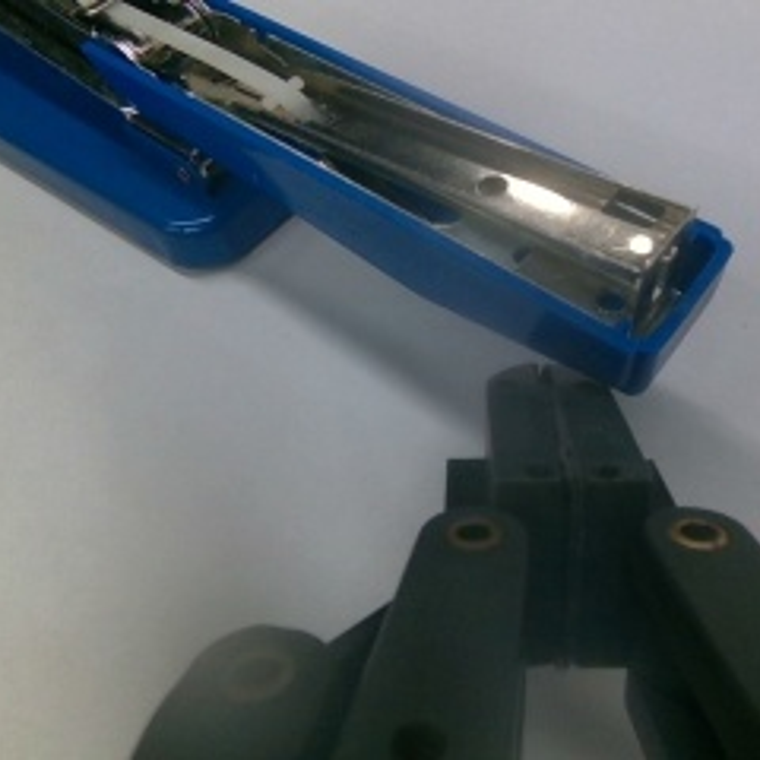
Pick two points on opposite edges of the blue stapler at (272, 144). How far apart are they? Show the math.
True span ≈ 4.4 cm
Edges: (219, 264), (317, 44)
Span in pixels = sqrt((317 - 219)^2 + (264 - 44)^2) = 241 px
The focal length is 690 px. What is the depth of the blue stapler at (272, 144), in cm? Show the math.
Depth = focal length * true span / span in pixels = 690 * 4.4 / 241 = 12.6 cm
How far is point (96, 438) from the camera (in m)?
0.12
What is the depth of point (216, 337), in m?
0.13
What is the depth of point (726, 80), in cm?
16.3
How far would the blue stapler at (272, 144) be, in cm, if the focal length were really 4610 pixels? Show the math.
Depth = focal length * true span / span in pixels = 4610 * 4.4 / 241 = 84.2 cm
